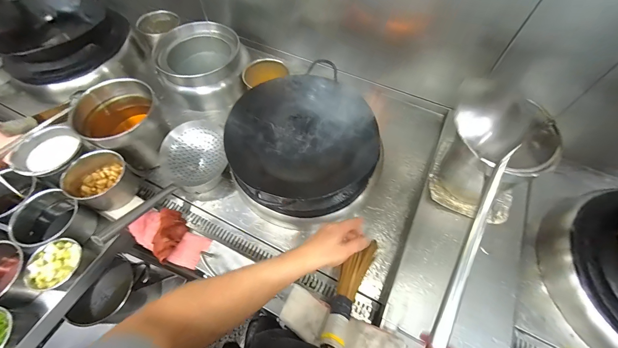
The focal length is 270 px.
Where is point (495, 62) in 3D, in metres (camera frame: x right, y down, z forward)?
(0.572, -0.342, 0.818)

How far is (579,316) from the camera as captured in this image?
0.714m

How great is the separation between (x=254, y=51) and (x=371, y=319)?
3.822 feet

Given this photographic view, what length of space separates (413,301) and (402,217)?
26.2 centimetres

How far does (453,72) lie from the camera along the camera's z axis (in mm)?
929

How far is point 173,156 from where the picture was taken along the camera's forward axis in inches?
35.81

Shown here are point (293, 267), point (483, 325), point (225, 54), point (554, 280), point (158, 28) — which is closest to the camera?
point (293, 267)

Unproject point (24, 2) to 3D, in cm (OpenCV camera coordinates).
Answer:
(-127.1, -76.6, 119.1)

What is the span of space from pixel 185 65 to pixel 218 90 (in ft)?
0.538

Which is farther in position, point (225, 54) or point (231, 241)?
point (225, 54)

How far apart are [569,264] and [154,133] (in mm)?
1259

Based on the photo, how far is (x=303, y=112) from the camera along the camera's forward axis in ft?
2.988

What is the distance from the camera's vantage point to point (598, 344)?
69.5 cm

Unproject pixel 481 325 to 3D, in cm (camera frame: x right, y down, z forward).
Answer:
(41.6, 36.5, 64.5)

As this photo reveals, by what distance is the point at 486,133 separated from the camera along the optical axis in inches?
17.71

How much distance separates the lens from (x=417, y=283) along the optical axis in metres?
0.695

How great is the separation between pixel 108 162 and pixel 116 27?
2.363ft

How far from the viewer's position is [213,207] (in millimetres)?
882

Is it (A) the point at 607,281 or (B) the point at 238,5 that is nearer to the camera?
(A) the point at 607,281

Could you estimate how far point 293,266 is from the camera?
16.56 inches

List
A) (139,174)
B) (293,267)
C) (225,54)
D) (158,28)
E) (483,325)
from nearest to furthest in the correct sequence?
(293,267) → (483,325) → (139,174) → (225,54) → (158,28)

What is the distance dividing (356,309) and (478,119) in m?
0.560

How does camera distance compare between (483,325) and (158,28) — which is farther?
(158,28)
